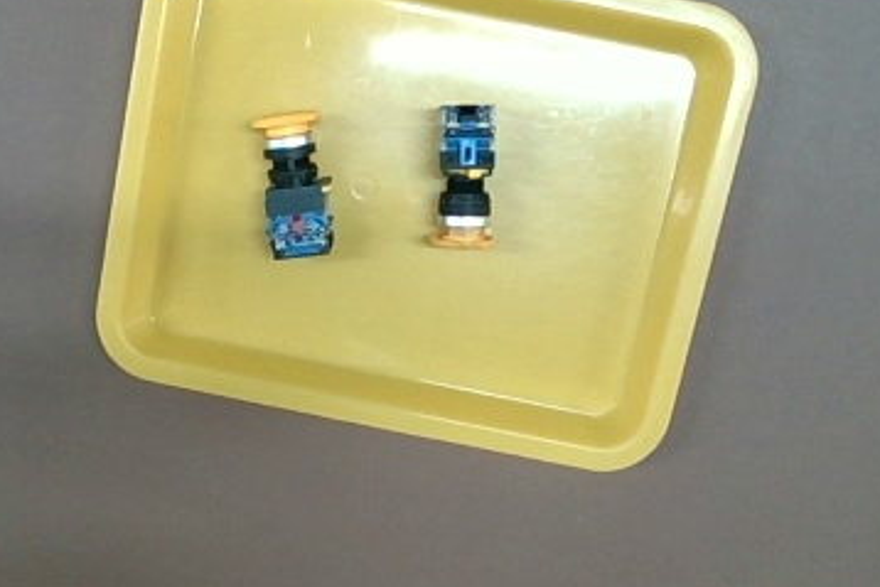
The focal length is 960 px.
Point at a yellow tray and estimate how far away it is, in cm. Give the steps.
Pixel: (534, 345)
Opposite edges: (124, 135), (710, 248)
Size in the image = sqrt((710 - 124)^2 + (248 - 135)^2) = 597 px
Physical size ≈ 33.0 cm
Distance = focal length * physical size / size in the image = 960 * 33.0 / 597 = 53.1 cm
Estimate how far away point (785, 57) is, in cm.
52.5
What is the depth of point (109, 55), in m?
0.551
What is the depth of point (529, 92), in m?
0.539
